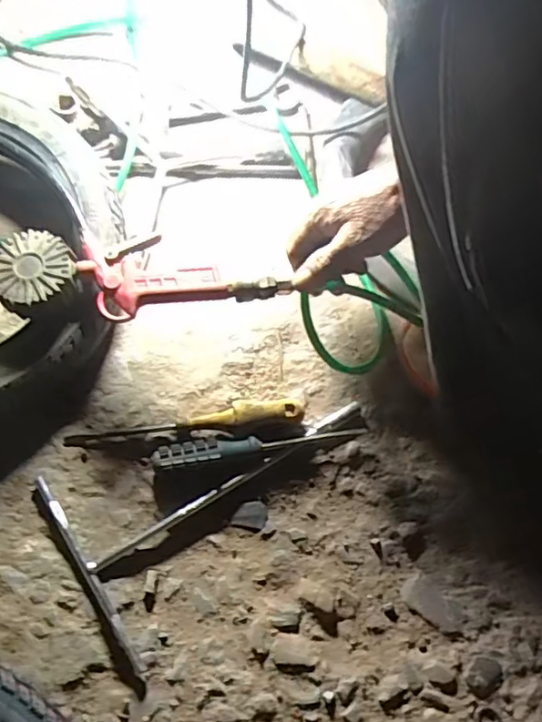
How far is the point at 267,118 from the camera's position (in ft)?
2.42

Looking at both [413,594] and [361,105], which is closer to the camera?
[413,594]

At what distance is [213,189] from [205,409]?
10.49 inches

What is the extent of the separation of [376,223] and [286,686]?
383 millimetres

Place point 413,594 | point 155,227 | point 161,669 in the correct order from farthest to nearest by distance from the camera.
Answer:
point 155,227 → point 413,594 → point 161,669

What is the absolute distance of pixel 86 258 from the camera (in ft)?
1.70

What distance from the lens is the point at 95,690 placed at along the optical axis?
0.45 m

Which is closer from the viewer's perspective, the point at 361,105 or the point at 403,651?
the point at 403,651

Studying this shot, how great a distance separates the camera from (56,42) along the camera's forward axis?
743 mm

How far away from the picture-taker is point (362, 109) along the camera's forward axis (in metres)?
0.70

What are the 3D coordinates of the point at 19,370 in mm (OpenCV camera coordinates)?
(-217, 8, 500)

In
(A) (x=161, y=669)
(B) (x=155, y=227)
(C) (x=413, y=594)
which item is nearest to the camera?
(A) (x=161, y=669)

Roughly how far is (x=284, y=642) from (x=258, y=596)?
4.4 cm

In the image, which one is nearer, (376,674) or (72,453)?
(376,674)

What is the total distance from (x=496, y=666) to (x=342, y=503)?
186 mm

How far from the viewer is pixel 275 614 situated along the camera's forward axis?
486 mm

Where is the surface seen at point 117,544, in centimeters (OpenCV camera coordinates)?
(-13.4, 16.1, 49.7)

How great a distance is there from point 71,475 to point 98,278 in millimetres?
177

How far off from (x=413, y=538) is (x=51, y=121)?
527 millimetres

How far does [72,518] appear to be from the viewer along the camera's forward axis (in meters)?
0.50

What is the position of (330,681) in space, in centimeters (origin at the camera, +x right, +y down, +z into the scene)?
(5.0, 26.8, 47.1)

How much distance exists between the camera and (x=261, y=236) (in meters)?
0.71

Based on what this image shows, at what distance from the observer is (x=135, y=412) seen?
549 mm
